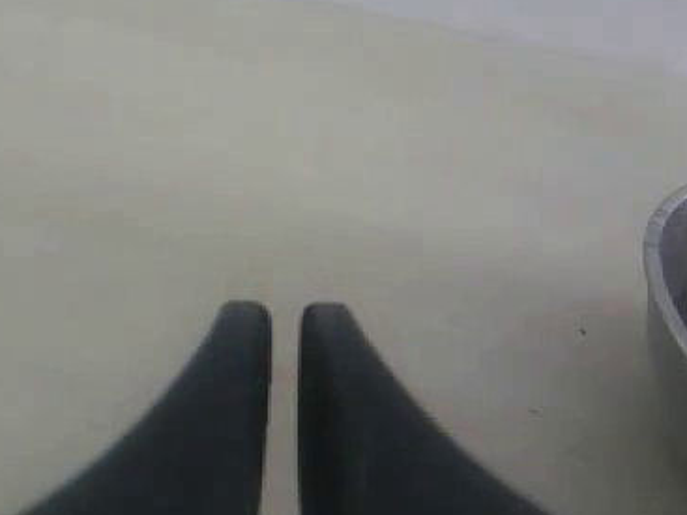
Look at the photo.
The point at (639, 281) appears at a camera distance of 19 in.
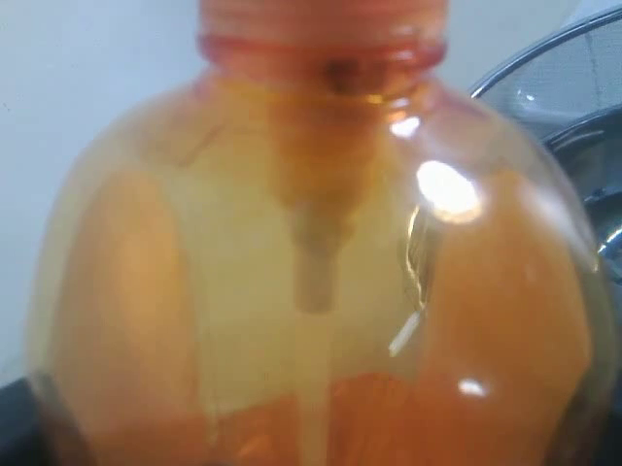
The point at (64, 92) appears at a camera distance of 16 in.
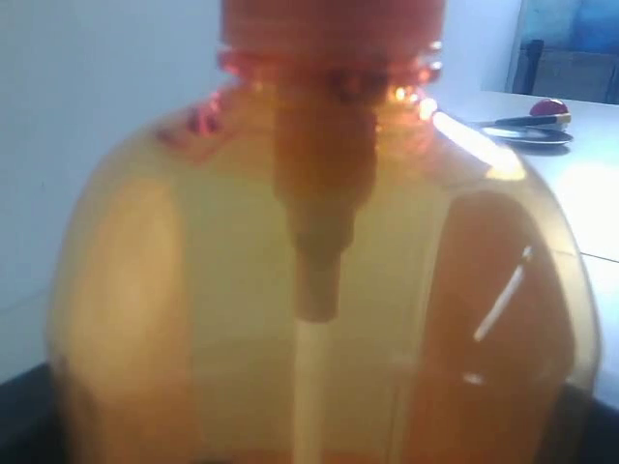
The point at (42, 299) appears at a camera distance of 17 in.
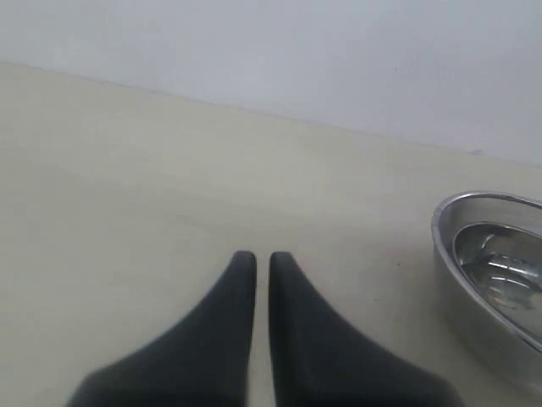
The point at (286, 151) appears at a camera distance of 23 in.
